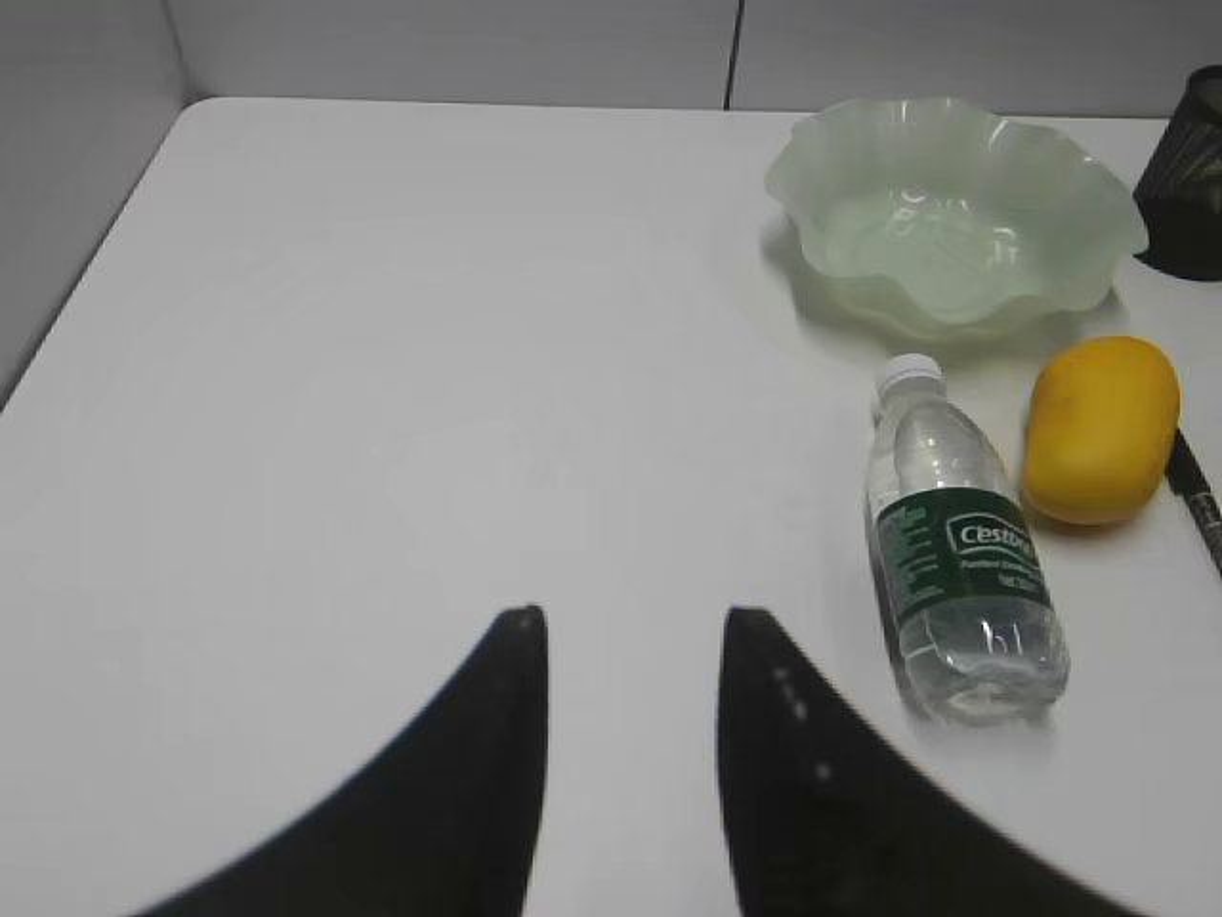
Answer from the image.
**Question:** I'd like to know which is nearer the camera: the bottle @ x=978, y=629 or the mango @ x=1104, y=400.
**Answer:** the bottle

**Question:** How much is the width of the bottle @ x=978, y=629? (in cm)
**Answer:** 6.0 centimeters

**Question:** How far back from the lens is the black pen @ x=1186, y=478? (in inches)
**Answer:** 18.2 inches

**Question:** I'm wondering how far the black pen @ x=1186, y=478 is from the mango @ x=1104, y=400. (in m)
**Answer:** 0.070 meters

